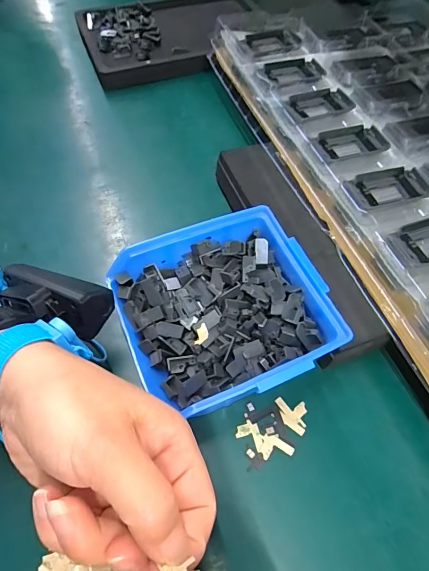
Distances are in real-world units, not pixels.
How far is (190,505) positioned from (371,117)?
1.218ft

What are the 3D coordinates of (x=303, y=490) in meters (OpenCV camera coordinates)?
(0.059, 0.136, 0.242)

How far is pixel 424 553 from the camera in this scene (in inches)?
8.98

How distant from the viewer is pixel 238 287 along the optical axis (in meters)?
0.270

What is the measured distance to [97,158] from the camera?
0.389 m

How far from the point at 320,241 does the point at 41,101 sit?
364 millimetres

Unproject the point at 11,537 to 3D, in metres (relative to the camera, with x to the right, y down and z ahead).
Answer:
(-0.123, 0.153, 0.221)

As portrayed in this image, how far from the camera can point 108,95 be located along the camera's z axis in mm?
439

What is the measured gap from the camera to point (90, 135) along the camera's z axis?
407 mm

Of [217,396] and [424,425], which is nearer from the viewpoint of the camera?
[217,396]

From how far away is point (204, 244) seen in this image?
10.78 inches

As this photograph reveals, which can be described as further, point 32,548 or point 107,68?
point 107,68

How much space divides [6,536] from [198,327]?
0.567 feet

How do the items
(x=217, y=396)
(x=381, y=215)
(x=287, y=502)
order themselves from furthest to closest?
(x=381, y=215) > (x=287, y=502) > (x=217, y=396)

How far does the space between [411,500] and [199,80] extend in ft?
1.585

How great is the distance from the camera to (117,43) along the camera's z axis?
0.465m

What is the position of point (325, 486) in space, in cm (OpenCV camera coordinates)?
(7.4, 13.5, 24.4)

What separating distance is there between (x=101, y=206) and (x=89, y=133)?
4.25 inches

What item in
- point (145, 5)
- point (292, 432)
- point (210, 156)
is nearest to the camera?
point (292, 432)

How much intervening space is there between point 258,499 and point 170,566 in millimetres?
109

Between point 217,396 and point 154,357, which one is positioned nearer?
point 217,396

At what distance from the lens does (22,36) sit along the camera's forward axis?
496 mm

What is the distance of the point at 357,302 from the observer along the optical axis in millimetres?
282
